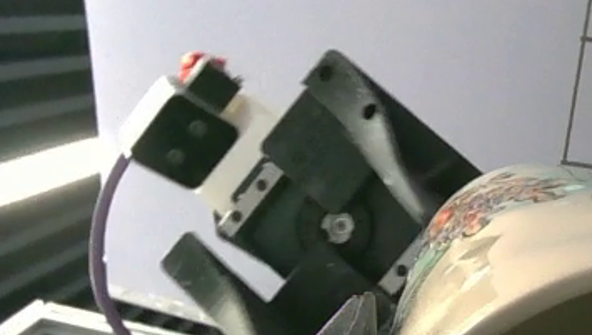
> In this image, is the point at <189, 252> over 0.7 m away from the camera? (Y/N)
N.
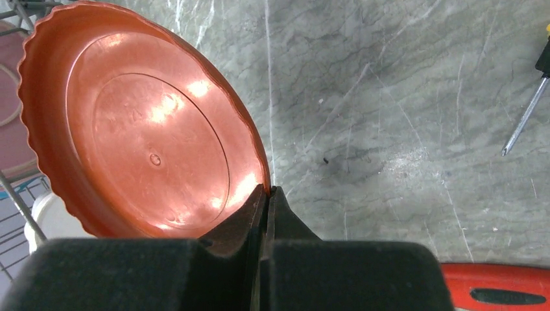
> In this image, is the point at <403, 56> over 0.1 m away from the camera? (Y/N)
Y.
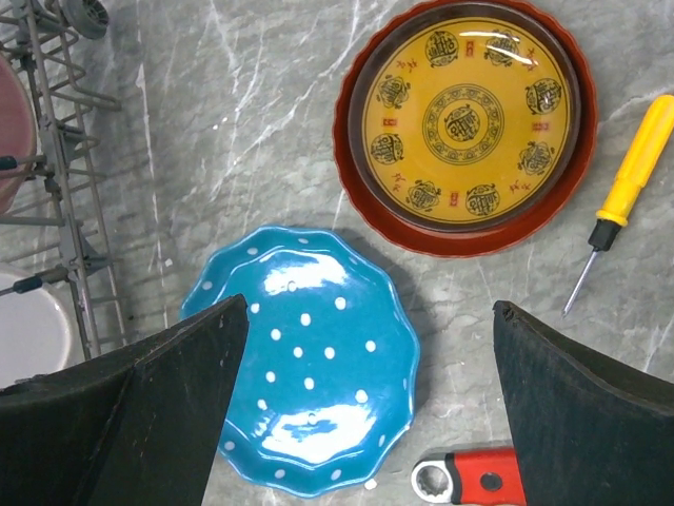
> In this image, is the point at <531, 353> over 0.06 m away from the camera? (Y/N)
Y.
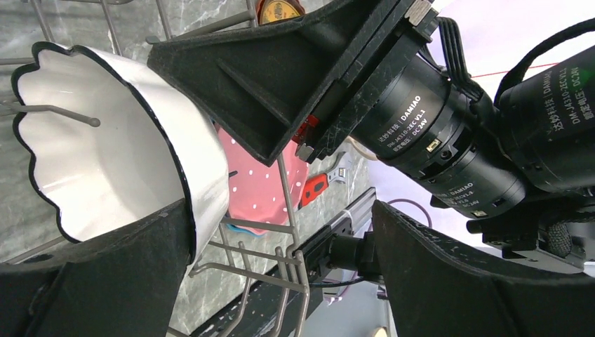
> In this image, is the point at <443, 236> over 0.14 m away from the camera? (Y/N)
N.
